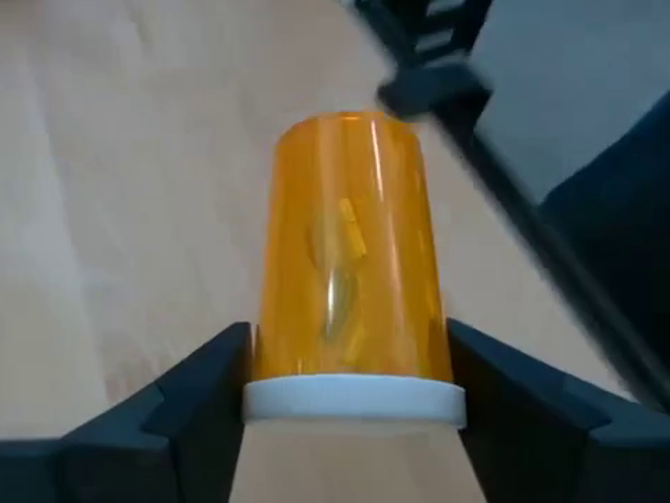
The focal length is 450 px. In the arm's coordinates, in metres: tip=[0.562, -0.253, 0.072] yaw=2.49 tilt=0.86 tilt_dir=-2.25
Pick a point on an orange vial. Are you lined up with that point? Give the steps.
Orange vial: pixel (352, 252)
Where the gripper would land if it went straight down: (340, 334)
Offset right in the image ≈ 0.000 m
Offset up in the image ≈ 0.006 m
Image right, in the arm's axes = (cos(yaw), sin(yaw)) = (cos(2.49), sin(2.49)) = (-0.795, 0.606)
Image up, in the arm's axes = (-sin(yaw), cos(yaw)) = (-0.606, -0.795)
Move = offset right × image right + offset up × image up = 0.000 × (-0.795, 0.606) + 0.006 × (-0.606, -0.795) = (-0.004, -0.005) m
Target = tip + move = (0.562, -0.253) + (-0.004, -0.005) = (0.558, -0.258) m
Distance to move = √((-0.004)² + (-0.005)²) = 0.006 m
Lined up (within 0.02 m)? 0.006 < 0.02, so yes
